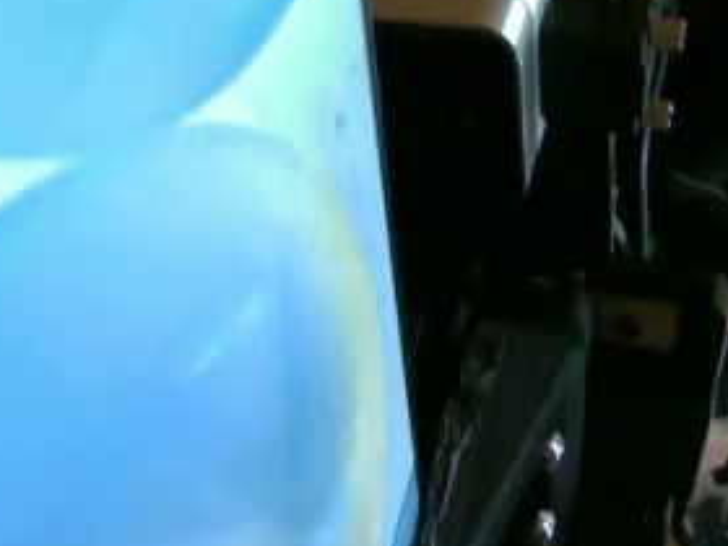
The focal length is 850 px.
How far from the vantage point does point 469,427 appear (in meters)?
0.136

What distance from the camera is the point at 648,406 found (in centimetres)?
16.7

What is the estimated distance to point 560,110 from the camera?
0.136m

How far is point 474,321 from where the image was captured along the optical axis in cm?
15.2

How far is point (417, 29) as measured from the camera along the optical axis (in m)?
0.118

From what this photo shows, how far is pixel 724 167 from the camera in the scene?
20.6 centimetres

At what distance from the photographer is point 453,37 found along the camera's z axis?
0.117 metres

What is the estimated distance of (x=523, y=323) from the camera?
0.149m

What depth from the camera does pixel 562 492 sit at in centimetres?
15.7
